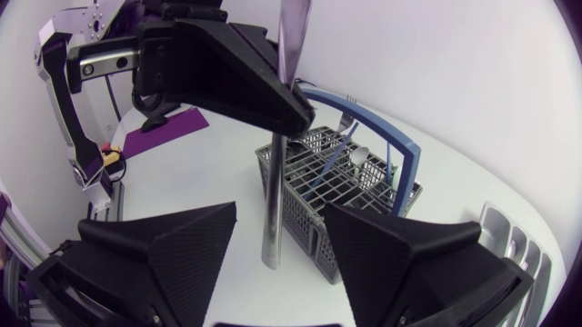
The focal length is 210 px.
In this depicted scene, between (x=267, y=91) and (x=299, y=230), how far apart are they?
24.2 cm

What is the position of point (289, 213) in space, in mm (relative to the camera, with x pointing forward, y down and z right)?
(296, 90, 10)

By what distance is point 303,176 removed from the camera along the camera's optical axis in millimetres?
269

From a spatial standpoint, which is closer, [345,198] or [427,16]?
[345,198]

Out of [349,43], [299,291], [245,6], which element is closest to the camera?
[299,291]

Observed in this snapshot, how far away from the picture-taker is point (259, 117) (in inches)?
3.60

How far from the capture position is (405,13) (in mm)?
461

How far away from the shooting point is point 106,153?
1.537 ft

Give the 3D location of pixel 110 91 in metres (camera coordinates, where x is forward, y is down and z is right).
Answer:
(1.900, -0.806, -2.240)

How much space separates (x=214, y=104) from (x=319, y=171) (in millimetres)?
205

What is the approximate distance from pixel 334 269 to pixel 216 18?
0.921 ft

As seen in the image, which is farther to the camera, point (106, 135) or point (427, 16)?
point (106, 135)

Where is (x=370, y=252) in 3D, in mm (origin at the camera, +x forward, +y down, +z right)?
(66, 37, 33)

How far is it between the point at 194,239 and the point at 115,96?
301.1cm

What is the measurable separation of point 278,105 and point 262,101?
0.010 m

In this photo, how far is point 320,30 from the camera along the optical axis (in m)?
0.807

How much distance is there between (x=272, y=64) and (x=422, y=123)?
69.0cm

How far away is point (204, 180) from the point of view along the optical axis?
458 millimetres

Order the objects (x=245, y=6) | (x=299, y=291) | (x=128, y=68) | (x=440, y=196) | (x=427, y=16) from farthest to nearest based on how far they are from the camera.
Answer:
(x=245, y=6)
(x=427, y=16)
(x=440, y=196)
(x=299, y=291)
(x=128, y=68)

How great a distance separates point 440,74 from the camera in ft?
1.515

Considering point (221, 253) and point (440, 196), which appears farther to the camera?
point (440, 196)

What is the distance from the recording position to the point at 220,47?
3.22 inches

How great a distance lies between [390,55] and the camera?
0.590 m
